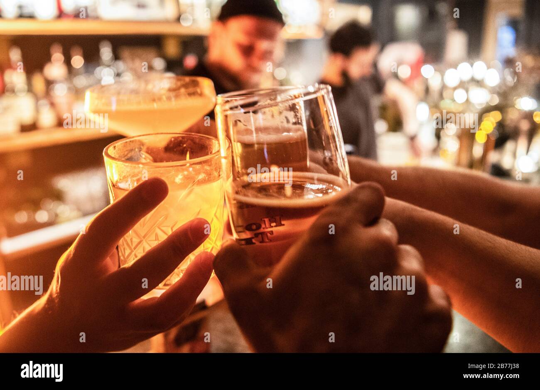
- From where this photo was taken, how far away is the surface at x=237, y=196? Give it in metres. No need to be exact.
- 0.35m
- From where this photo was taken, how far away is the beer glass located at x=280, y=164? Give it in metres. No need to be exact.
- 0.34m
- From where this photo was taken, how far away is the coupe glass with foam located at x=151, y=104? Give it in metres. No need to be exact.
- 0.47m
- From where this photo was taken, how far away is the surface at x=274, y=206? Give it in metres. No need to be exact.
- 0.33m
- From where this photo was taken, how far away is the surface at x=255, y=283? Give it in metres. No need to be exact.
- 0.31m
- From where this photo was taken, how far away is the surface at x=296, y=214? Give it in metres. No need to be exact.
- 0.33m
